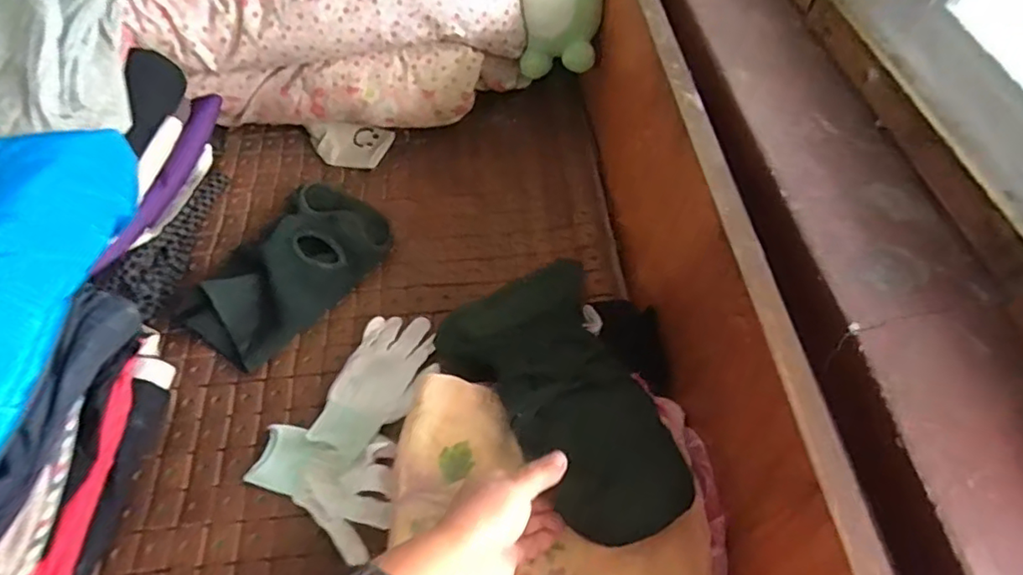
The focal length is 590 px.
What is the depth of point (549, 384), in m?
0.527
